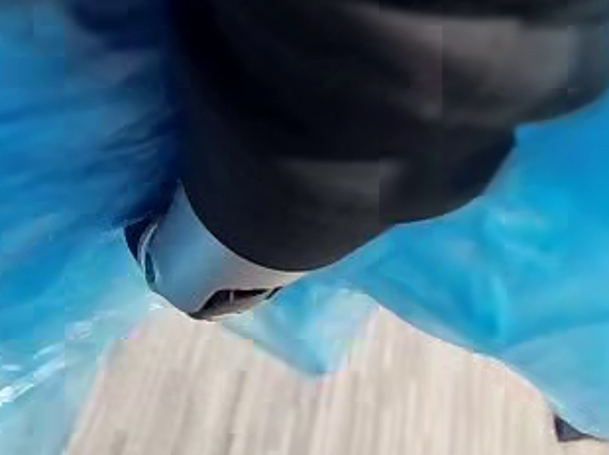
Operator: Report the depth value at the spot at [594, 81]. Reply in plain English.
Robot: Approximately 2.8 inches.
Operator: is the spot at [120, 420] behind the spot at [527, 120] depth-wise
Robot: Yes
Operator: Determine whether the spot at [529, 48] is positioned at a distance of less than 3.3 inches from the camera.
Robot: Yes
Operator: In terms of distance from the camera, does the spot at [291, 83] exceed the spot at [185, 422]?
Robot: No
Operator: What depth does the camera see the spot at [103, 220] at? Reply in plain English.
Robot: About 4.3 inches.
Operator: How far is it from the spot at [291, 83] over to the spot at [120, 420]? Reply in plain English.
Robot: It comes to 33.3 inches.
